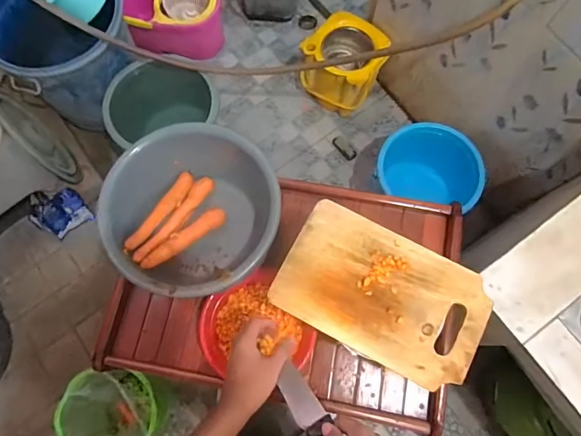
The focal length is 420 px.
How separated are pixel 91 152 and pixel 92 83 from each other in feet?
0.911

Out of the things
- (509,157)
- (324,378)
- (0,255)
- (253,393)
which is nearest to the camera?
(253,393)

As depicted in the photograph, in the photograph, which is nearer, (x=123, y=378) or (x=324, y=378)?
(x=324, y=378)

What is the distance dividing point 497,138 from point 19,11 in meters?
1.556

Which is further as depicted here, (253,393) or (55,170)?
(55,170)

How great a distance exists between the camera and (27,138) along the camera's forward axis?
4.008 feet

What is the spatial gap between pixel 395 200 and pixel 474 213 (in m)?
0.669

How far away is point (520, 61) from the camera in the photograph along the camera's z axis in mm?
983

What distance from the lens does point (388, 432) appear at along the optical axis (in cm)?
126.7

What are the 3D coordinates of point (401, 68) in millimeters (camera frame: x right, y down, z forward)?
(364, -489, 1375)

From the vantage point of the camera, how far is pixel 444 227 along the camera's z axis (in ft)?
2.775

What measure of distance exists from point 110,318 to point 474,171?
3.315 feet

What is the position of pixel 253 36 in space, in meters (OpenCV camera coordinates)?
(-0.146, -0.713, 1.650)

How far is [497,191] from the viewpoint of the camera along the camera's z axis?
1302 mm

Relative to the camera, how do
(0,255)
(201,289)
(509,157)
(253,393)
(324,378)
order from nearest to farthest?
(253,393) → (201,289) → (324,378) → (509,157) → (0,255)

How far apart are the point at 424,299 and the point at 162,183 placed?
0.513 meters

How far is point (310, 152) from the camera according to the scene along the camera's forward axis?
1550 millimetres

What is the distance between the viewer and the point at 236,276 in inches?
27.12

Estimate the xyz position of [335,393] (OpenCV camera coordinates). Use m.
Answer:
(0.082, 0.318, 0.761)

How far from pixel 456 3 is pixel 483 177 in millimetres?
464

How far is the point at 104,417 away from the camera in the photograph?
122.3 cm

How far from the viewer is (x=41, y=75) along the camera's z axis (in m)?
1.253

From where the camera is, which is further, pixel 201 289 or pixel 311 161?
pixel 311 161
